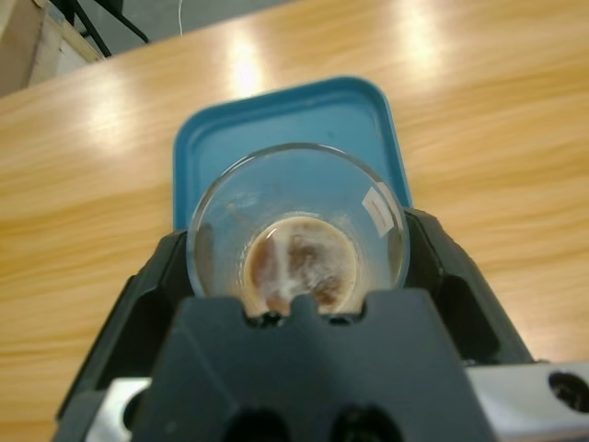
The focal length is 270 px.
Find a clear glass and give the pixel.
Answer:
[296, 235]

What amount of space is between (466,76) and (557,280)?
0.16 metres

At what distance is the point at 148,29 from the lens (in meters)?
1.41

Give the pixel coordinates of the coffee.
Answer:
(300, 268)

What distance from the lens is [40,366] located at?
0.710 feet

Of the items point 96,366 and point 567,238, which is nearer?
point 96,366

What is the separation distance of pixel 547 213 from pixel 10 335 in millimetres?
429

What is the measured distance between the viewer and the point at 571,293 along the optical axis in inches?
6.45

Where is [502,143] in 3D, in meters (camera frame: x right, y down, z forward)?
(0.144, -0.068, 0.192)

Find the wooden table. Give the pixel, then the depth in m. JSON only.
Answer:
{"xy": [479, 110], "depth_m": 0.201}

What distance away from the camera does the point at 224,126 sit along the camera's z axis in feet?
0.77

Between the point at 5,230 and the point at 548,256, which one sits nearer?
the point at 548,256

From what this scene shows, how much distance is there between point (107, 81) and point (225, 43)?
12.9 cm

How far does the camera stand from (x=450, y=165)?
19.5 centimetres

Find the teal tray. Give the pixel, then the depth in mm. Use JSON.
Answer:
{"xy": [284, 129], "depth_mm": 223}

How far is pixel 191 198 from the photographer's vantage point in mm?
224

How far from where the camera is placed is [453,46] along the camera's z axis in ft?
0.71

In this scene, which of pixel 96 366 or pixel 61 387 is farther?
pixel 61 387

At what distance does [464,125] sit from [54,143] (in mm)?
374

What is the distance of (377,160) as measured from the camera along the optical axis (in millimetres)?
202

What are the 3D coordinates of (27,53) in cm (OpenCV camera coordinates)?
(-60.6, -41.0, 57.0)
